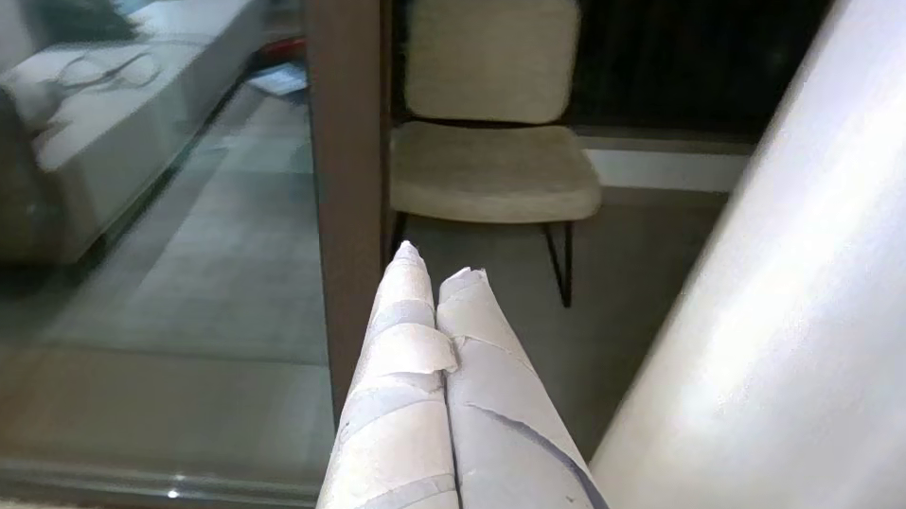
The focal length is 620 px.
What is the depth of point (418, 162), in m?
1.809
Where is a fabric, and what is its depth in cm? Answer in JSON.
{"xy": [490, 49], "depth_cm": 192.0}
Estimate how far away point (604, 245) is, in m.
2.108
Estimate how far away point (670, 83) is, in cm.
222.3
